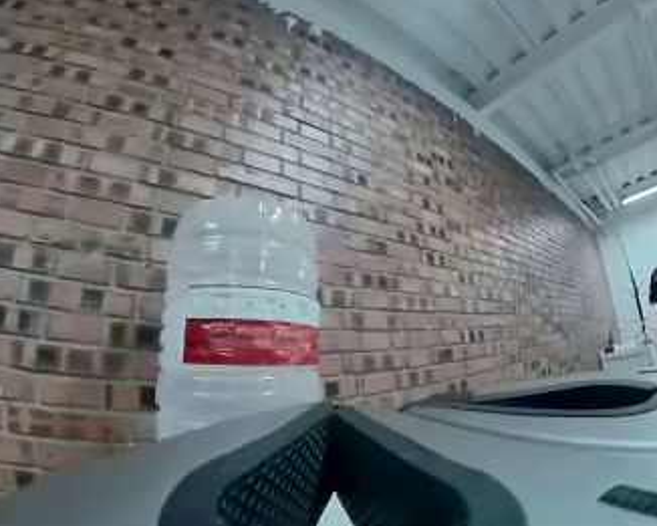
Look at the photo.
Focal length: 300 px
[request] Answer this for the image: the spot at (617, 222) closer to the camera than the spot at (369, 323)?
[A] Yes
[B] No
[reply] [B] No
[request] Answer this for the image: the spot at (442, 123) closer to the camera than the spot at (138, 289)?
[A] Yes
[B] No
[reply] [B] No
[request] Answer this for the image: the spot at (529, 293) closer to the camera than the spot at (89, 311)?
[A] Yes
[B] No
[reply] [B] No
